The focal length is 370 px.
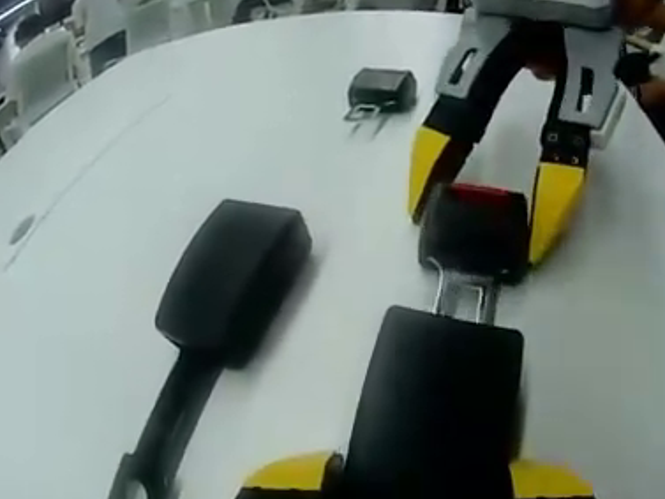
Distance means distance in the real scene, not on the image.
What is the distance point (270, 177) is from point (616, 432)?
23.7 centimetres

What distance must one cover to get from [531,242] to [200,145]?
0.860 ft

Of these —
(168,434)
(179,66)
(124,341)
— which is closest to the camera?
(168,434)

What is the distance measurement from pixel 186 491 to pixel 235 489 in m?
0.022

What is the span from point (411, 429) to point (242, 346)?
82 millimetres

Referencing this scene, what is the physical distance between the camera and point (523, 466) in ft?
0.285

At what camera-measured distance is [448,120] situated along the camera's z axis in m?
0.184

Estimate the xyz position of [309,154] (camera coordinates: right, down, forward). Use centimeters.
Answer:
(-1.7, -6.6, 25.6)

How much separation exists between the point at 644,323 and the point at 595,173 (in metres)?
0.127

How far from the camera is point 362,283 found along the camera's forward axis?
172 mm

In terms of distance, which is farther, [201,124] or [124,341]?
[201,124]

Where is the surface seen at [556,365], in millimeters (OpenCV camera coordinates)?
(90, 47, 128)

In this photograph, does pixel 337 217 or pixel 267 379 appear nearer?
pixel 267 379

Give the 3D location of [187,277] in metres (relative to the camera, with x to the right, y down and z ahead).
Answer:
(-0.064, 0.011, 0.157)

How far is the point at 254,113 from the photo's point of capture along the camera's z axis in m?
0.321

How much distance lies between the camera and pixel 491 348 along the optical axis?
11.2cm

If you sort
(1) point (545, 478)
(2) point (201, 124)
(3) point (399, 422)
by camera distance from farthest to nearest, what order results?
(2) point (201, 124) > (3) point (399, 422) > (1) point (545, 478)

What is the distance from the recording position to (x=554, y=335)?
0.450 ft

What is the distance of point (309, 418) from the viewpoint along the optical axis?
131 mm

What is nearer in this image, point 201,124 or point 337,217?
point 337,217

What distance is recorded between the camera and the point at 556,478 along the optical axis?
75 millimetres

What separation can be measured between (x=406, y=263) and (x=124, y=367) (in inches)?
5.89

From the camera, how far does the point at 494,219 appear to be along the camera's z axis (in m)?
0.158
